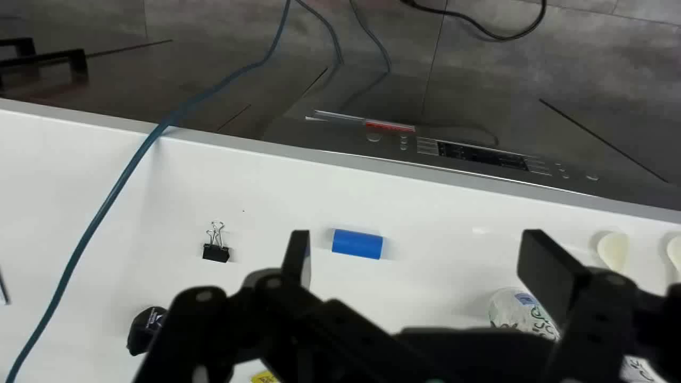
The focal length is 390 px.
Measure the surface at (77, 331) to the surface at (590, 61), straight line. around 57.1 inches
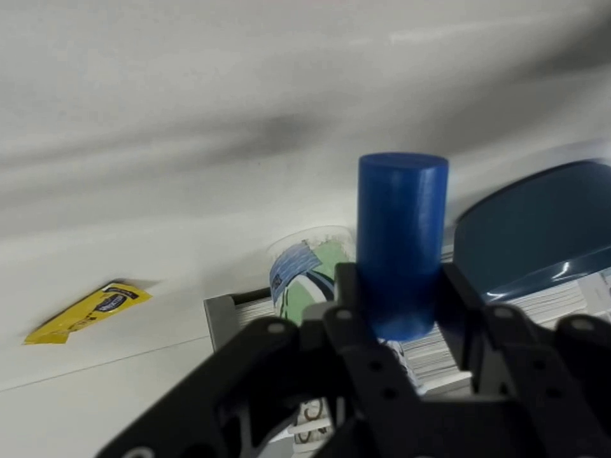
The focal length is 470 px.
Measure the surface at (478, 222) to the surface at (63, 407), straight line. around 17.2 inches
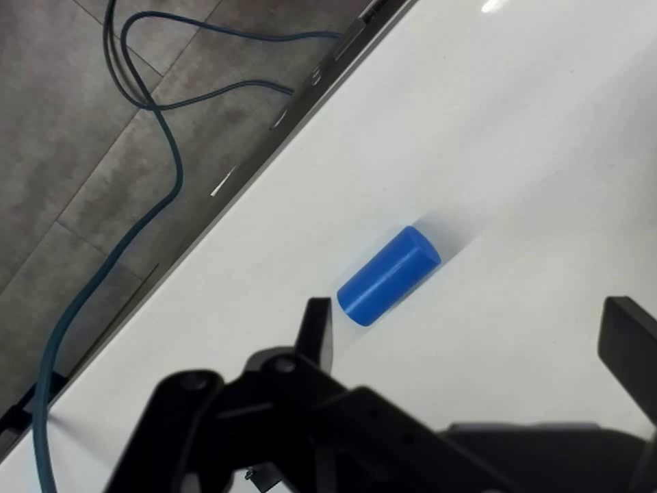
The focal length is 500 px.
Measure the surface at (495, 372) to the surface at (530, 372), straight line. around 1.0 inches
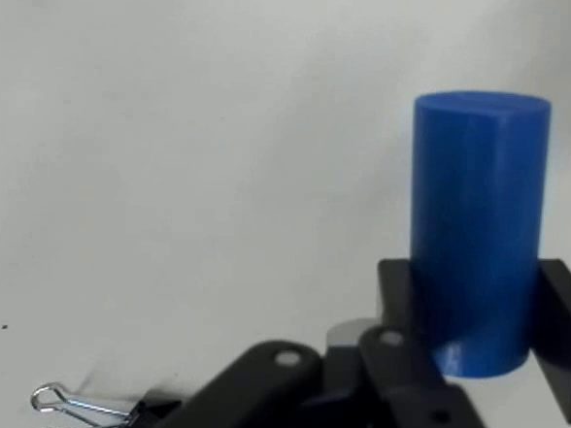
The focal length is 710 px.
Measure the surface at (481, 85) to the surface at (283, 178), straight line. around 2.7 inches
